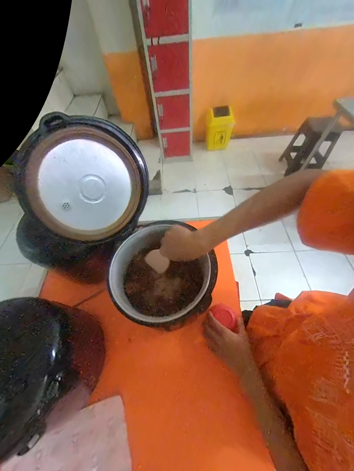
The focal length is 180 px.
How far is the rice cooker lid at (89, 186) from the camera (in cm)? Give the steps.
Edges: (13, 178), (148, 178)
Actual size: about 31.6 cm
Size in the image = 148 - 13 = 135 px
Distance = focal length * actual size / size in the image = 180 * 31.6 / 135 = 42.1 cm
